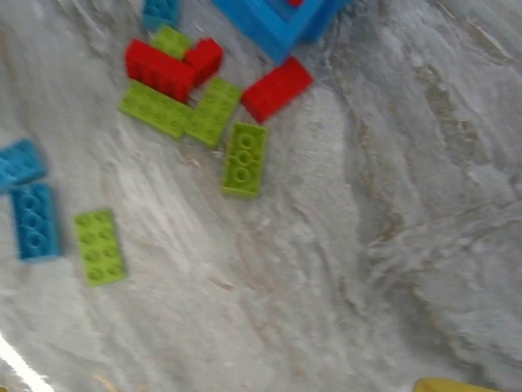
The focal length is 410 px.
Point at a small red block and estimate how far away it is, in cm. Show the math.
Location: (271, 93)
Opposite edges: (248, 110), (303, 68)
Span in pixels = √((303 − 248)² + (110 − 68)²) = 69 px
True span ≈ 6.6 cm
Depth = focal length × true span / span in pixels = 410 × 6.6 / 69 = 39.2 cm
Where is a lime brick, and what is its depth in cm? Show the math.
Location: (245, 150)
Opposite edges: (239, 195), (250, 124)
Span in pixels = √((250 − 239)² + (195 − 124)²) = 72 px
True span ≈ 6.7 cm
Depth = focal length × true span / span in pixels = 410 × 6.7 / 72 = 38.2 cm
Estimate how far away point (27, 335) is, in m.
0.342
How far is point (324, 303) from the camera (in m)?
0.371
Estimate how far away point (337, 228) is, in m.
0.383
